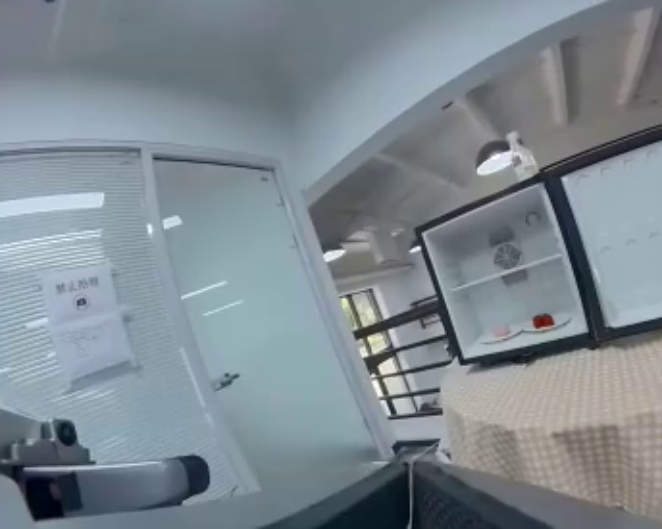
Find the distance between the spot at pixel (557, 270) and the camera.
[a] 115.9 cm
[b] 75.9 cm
b
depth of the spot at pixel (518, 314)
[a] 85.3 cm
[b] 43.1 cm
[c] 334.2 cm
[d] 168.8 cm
a
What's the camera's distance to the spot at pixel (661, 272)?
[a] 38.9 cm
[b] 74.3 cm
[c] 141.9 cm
a
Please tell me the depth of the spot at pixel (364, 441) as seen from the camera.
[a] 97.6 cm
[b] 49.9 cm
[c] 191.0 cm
c
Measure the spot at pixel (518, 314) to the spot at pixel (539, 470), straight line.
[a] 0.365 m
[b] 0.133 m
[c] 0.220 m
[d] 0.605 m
d
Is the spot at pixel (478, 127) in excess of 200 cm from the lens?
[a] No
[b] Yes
b
